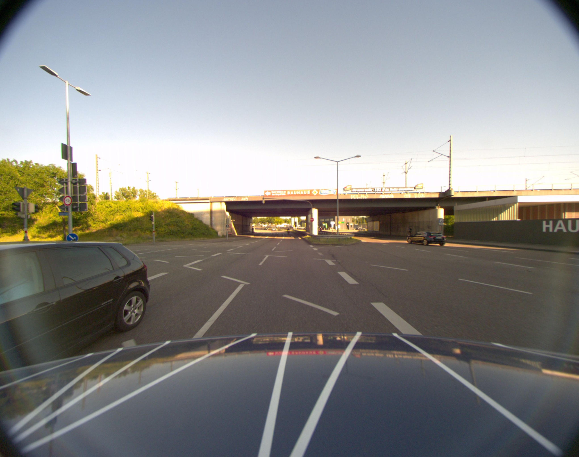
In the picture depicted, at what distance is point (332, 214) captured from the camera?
175ft

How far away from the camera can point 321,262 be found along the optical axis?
984 cm

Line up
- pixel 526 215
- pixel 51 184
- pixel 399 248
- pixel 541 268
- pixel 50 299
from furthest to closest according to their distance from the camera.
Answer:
pixel 526 215
pixel 51 184
pixel 399 248
pixel 541 268
pixel 50 299

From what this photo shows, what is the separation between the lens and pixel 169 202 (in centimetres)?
3540

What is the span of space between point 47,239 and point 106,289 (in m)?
37.9

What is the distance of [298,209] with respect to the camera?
38.0 metres

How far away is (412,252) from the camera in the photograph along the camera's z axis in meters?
14.2

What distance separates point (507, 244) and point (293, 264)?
81.7ft

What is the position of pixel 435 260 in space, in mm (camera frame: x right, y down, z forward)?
(7551, 1570, 10590)

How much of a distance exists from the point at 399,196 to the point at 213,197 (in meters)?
30.5

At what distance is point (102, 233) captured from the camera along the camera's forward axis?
2729 cm

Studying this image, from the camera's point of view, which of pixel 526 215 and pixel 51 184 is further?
pixel 526 215

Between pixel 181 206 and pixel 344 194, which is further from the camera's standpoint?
pixel 181 206

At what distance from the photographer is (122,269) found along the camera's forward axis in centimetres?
317

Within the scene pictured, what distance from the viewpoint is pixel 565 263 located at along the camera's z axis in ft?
33.9

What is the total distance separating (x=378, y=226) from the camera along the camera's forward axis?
52.3 m

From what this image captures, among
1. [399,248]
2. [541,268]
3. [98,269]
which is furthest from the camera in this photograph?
[399,248]

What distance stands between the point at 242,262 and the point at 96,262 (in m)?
7.49

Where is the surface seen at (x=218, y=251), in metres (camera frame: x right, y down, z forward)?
(-5.49, 1.55, 15.50)

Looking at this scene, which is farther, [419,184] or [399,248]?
[419,184]

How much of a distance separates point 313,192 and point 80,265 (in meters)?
32.0

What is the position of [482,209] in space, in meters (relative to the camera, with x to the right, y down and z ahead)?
(23.91, -2.69, 25.38)

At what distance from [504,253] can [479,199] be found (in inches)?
925
